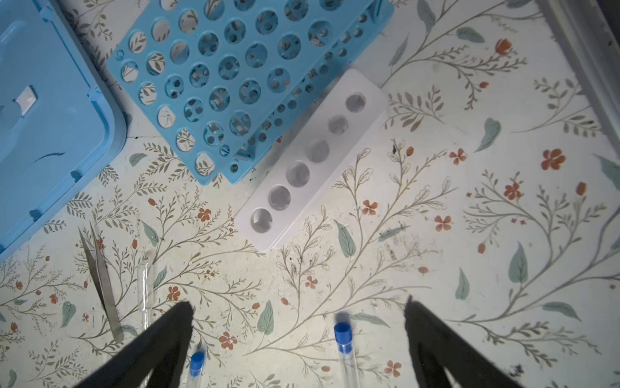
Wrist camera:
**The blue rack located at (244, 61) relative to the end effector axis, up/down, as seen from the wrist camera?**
up: 94 mm

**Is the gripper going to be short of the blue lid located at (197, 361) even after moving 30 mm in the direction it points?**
yes

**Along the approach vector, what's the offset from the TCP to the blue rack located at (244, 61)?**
roughly 116 mm

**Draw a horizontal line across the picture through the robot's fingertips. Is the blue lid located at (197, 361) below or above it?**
below

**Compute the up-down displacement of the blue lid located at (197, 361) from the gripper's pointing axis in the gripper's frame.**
down: 162 mm

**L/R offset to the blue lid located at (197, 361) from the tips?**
left: 103 mm

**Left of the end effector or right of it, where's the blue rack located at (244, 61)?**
left

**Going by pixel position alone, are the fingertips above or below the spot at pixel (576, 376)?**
above

